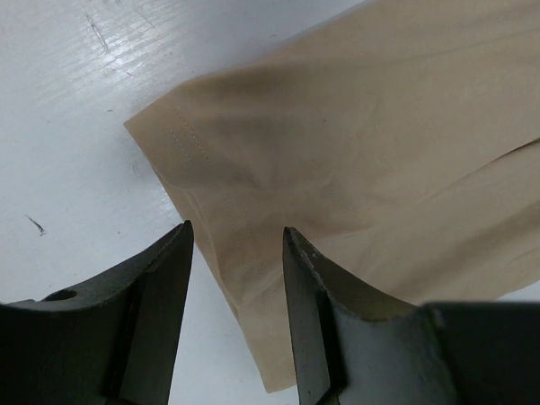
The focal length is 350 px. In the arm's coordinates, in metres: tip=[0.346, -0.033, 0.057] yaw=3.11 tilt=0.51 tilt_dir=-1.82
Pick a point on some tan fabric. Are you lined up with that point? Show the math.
Tan fabric: at (381, 136)
Where the gripper would land: (231, 193)
Gap right in the image ≈ 0.083 m
Gap up in the image ≈ 0.029 m
Image right, in the arm's axes = (cos(yaw), sin(yaw)) = (cos(3.11), sin(3.11)) = (-1.000, 0.032)
Image up, in the arm's axes = (-sin(yaw), cos(yaw)) = (-0.032, -1.000)
Move = gap right × image right + gap up × image up = 0.083 × (-1.000, 0.032) + 0.029 × (-0.032, -1.000) = (-0.084, -0.026) m
New position = tip + move = (0.346, -0.033) + (-0.084, -0.026) = (0.262, -0.059) m
Length of the move = √((-0.084)² + (-0.026)²) = 0.088 m
Lined up (within 0.02 m)? 0.088 ≥ 0.02, so no
